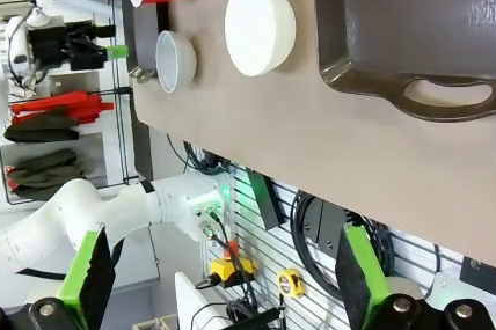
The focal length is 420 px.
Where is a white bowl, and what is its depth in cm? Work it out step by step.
Position in the image: (174, 52)
Edge pixels: (176, 33), (176, 89)
Apparent size = 89 − 33 = 56 px
True size ≈ 9.9 cm
Depth = focal length × true size ÷ apparent size = 420 × 9.9 ÷ 56 = 74.2 cm
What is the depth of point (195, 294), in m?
1.172
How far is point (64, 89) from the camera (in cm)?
423.8
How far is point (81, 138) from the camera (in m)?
4.483
